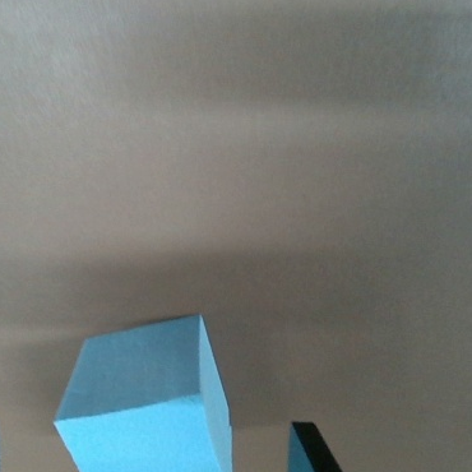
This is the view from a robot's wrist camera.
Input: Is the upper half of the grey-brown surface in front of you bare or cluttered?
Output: The upper half of the surface is bare.
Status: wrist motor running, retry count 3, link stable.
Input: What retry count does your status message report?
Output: The reported retry count is 3.
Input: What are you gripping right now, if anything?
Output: Nothing, as far as can be seen
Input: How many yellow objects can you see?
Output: There are no yellow objects in view.
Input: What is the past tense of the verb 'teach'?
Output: Taught
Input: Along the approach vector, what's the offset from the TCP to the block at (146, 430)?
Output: approx. 26 mm
